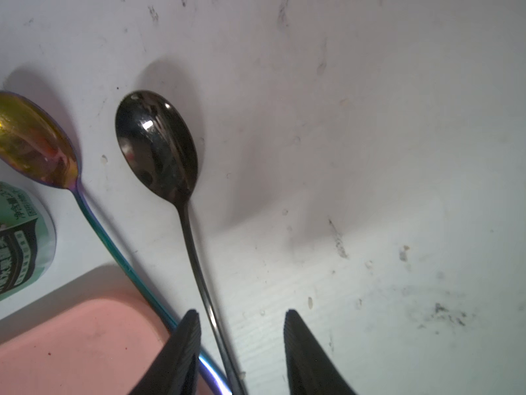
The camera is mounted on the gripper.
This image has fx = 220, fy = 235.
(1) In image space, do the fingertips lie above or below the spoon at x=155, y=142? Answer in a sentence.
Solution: In the shot, the fingertips are below the spoon at x=155, y=142.
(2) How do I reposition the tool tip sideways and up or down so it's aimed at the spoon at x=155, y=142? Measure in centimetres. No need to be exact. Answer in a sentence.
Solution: That's 4 cm left and 6 cm up.
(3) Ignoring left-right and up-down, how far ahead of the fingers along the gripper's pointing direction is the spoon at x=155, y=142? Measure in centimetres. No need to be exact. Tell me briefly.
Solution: 4 cm from the fingertips.
